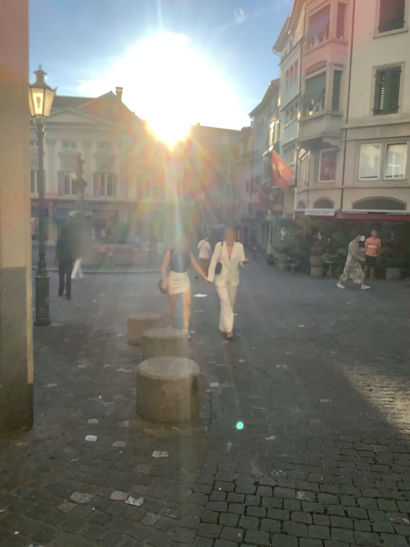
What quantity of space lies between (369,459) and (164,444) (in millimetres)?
1304

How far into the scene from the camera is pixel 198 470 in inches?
106

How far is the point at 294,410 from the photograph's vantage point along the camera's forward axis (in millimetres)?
3703

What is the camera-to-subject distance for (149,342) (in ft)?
15.8

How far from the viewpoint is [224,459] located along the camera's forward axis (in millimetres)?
2854

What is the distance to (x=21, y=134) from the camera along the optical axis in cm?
289

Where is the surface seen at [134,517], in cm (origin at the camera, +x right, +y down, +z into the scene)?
(-33, 120, 221)

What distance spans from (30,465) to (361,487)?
1.87m

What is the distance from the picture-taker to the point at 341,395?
4066 millimetres

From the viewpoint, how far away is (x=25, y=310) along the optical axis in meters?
2.98

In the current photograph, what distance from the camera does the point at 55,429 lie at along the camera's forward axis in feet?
10.2

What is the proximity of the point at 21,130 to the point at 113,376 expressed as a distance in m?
2.43

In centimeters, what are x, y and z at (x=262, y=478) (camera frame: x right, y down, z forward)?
(33, 121, 263)

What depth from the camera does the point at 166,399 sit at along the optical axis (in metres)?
3.38

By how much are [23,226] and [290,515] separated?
2.28 meters

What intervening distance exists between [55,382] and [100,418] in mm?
936

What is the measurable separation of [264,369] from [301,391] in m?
0.74

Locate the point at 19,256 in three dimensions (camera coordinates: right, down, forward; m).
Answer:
(-1.18, -0.07, 2.93)
